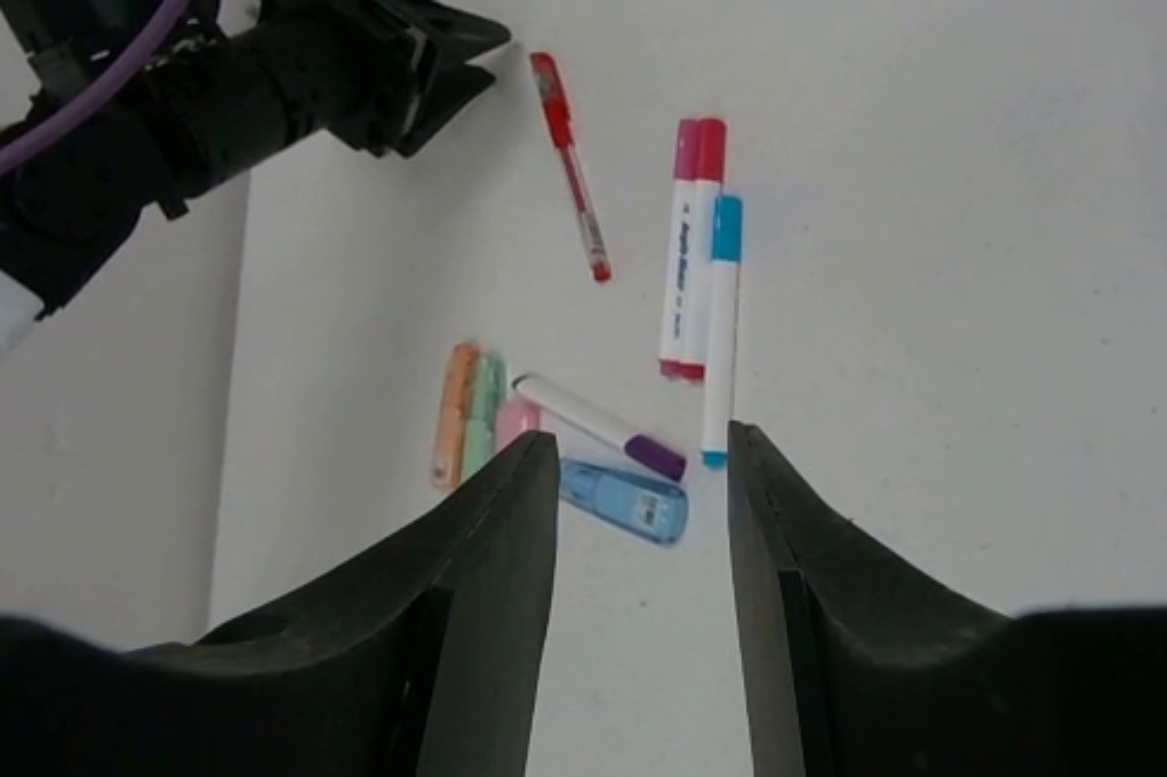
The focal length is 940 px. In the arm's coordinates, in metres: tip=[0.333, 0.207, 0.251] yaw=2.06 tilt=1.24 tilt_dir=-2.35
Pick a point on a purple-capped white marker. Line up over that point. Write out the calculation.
Purple-capped white marker: pixel (540, 390)
Where the gripper would land: (1109, 505)
Error right in the image ≈ -0.274 m
Error up in the image ≈ 0.075 m
Image right, in the arm's axes = (cos(yaw), sin(yaw)) = (cos(2.06), sin(2.06)) = (-0.470, 0.883)
Image up, in the arm's axes = (-sin(yaw), cos(yaw)) = (-0.883, -0.470)
Move = error right · image right + error up · image up = -0.274 · (-0.470, 0.883) + 0.075 · (-0.883, -0.470) = (0.063, -0.277) m
Target = tip + move = (0.333, 0.207) + (0.063, -0.277) = (0.396, -0.070) m
Length of the move = √(0.063² + (-0.277)²) = 0.284 m
Already lined up (within 0.02 m)? 0.284 ≥ 0.02, so no
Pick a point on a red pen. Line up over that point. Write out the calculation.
Red pen: pixel (545, 74)
Where the gripper would land: (1109, 505)
Error right in the image ≈ -0.267 m
Error up in the image ≈ 0.254 m
Image right, in the arm's axes = (cos(yaw), sin(yaw)) = (cos(2.06), sin(2.06)) = (-0.470, 0.883)
Image up, in the arm's axes = (-sin(yaw), cos(yaw)) = (-0.883, -0.470)
Move = error right · image right + error up · image up = -0.267 · (-0.470, 0.883) + 0.254 · (-0.883, -0.470) = (-0.099, -0.355) m
Target = tip + move = (0.333, 0.207) + (-0.099, -0.355) = (0.234, -0.148) m
Length of the move = √((-0.099)² + (-0.355)²) = 0.369 m
Already lined up (within 0.02 m)? 0.369 ≥ 0.02, so no
